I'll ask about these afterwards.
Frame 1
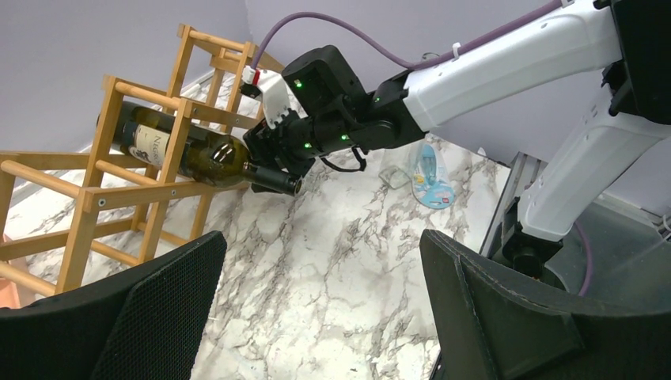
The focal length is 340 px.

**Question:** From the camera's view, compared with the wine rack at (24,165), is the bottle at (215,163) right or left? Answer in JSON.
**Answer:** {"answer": "right"}

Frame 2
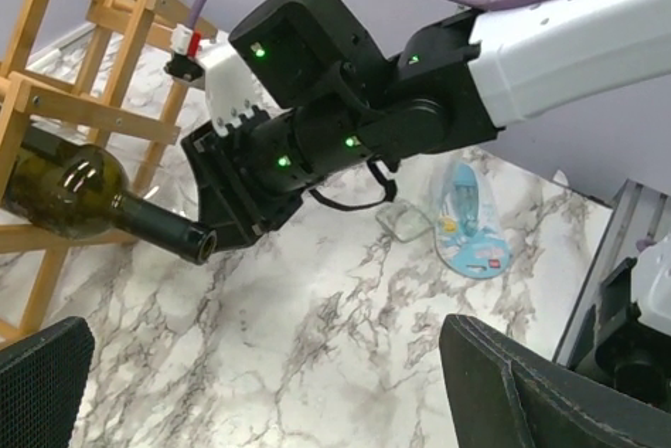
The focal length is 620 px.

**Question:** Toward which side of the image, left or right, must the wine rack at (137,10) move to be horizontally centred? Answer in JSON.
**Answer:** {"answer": "right"}

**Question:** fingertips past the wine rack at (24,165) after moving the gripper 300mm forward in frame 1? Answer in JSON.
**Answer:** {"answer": true}

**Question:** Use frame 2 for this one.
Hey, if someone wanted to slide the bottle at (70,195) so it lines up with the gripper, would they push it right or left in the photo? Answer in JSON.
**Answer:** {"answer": "right"}

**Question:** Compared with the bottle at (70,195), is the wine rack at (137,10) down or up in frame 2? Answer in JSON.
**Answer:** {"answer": "up"}

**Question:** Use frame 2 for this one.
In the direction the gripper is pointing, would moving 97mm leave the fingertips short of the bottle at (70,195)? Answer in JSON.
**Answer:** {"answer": true}

